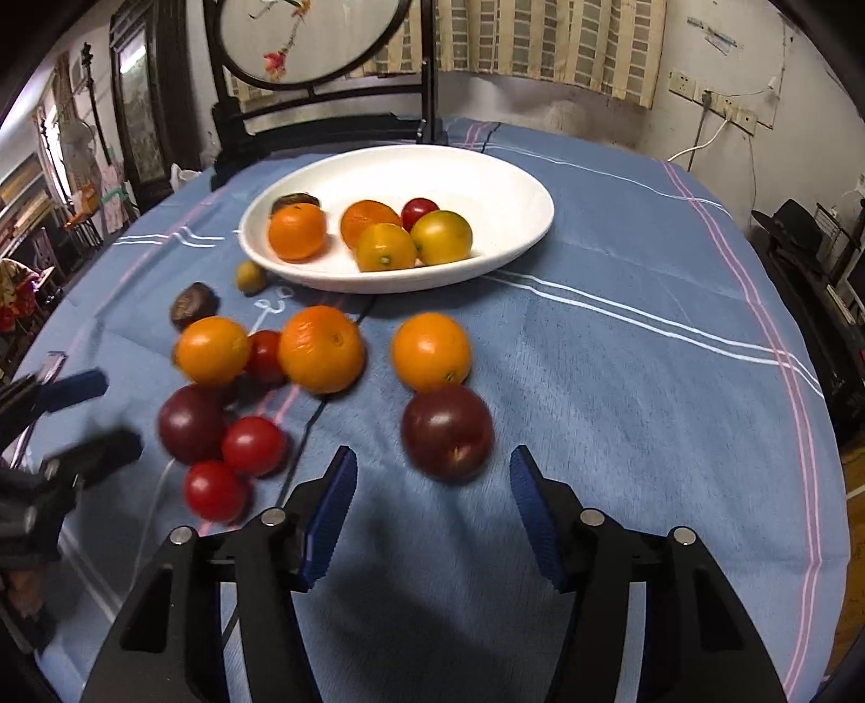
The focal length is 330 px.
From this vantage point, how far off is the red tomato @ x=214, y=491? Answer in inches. Somewhere near 4.3 inches.
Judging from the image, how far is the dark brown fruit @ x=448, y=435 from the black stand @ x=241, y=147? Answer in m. I get 0.580 metres.
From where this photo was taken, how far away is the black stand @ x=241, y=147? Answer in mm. Depth: 396 millimetres.
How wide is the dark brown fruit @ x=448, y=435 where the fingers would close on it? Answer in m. Somewhere near 0.036 metres.
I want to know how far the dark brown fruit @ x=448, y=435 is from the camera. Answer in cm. Somewhere near 11.7 centimetres.
